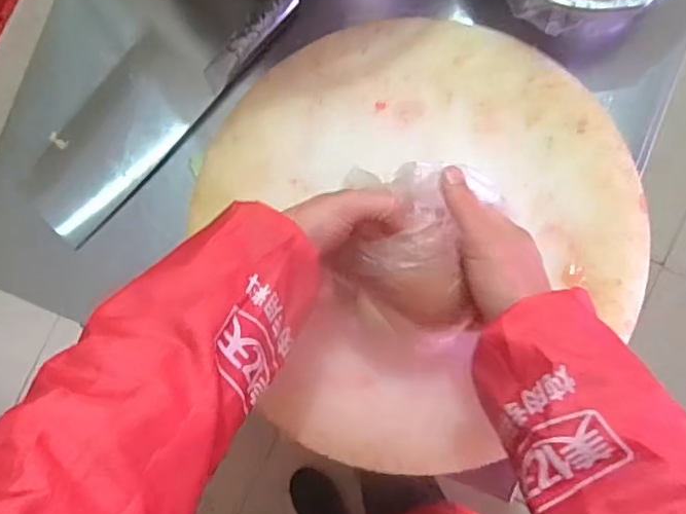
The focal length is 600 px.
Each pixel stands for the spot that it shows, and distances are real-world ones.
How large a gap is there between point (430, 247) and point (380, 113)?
17.6 centimetres

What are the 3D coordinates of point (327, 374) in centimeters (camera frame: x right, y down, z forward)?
(-1.4, 10.6, 54.4)

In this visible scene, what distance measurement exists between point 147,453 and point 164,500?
0.025 m

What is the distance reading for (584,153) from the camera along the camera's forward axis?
54.6cm

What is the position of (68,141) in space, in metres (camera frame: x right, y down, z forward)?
(-0.279, -0.118, 0.607)

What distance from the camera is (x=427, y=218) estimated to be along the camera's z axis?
0.449 meters

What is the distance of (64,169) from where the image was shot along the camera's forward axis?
0.611 meters

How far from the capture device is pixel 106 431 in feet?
0.935

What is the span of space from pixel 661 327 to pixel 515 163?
3.306 ft

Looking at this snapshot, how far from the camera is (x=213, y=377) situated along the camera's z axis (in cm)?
33.2

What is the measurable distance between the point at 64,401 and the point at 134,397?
32 mm

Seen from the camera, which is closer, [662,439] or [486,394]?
[662,439]

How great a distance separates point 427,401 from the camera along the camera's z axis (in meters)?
0.530

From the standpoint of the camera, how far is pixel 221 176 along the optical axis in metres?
0.562

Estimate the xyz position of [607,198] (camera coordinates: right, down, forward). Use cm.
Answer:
(23.3, -5.1, 54.0)

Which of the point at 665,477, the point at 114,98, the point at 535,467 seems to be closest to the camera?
the point at 665,477

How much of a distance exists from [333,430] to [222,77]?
349 millimetres

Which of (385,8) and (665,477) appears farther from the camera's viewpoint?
(385,8)

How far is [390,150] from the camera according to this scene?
556 millimetres

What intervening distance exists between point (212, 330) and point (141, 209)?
31.4cm

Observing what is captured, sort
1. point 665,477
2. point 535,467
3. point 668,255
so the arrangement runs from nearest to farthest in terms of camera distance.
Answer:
1. point 665,477
2. point 535,467
3. point 668,255

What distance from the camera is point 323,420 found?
0.542 metres
